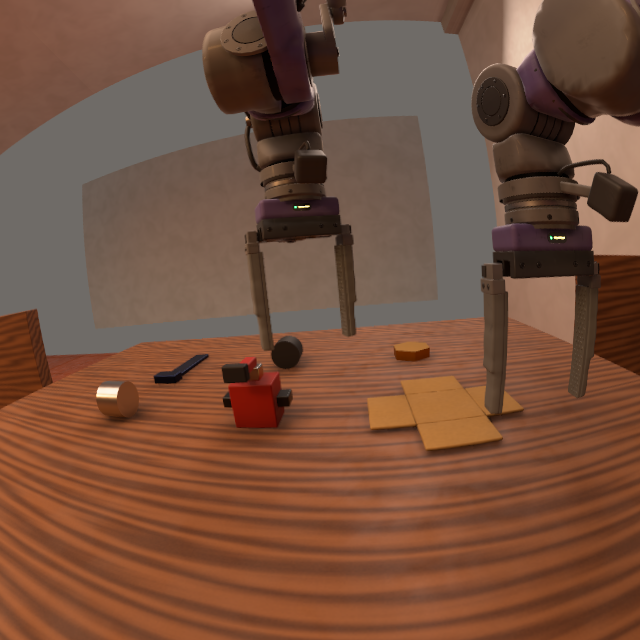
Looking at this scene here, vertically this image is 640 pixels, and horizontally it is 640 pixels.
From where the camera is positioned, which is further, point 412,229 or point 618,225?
point 412,229

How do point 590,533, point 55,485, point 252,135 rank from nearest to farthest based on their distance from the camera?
point 590,533
point 55,485
point 252,135

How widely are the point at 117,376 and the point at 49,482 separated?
1.299 ft

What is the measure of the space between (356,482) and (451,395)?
0.624 ft

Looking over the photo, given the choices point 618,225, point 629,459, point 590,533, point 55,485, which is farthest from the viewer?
point 618,225

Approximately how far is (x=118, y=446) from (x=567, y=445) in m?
0.484

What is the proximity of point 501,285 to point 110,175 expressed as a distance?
920.6 centimetres

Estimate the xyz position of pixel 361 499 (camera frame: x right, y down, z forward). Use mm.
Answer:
(32, 140, 229)

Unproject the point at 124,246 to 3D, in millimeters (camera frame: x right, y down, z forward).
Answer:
(-4798, -1804, 6934)

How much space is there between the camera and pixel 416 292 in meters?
6.543

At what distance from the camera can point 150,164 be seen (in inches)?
256.21

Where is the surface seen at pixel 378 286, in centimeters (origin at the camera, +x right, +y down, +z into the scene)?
(119.3, -68.3, 659.4)

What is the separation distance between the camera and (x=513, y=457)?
0.242m

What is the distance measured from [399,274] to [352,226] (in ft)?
4.473

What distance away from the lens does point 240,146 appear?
6.286 m

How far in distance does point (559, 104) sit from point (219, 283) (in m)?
7.168

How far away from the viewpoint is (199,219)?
666.1cm

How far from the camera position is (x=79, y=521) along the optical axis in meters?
0.187

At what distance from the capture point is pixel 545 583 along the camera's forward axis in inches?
4.42

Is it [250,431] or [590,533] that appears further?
[250,431]

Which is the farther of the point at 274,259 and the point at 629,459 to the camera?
the point at 274,259

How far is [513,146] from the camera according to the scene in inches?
7.29

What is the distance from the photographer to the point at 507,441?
0.881 ft
